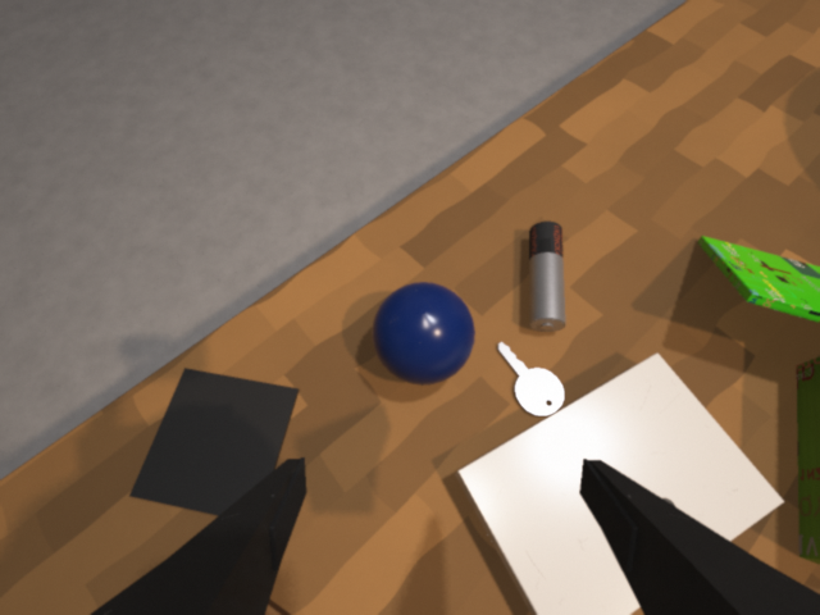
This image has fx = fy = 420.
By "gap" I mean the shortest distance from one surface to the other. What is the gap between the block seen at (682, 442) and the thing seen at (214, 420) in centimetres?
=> 10 cm
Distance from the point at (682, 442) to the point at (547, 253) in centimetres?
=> 12 cm
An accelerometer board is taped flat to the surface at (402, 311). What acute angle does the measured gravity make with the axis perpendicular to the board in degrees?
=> 22°
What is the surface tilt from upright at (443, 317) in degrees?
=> 68°
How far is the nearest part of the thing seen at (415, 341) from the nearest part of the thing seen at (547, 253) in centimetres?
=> 4 cm
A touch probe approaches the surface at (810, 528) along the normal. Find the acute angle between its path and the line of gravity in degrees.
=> 90°
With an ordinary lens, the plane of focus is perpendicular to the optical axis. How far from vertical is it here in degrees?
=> 64°
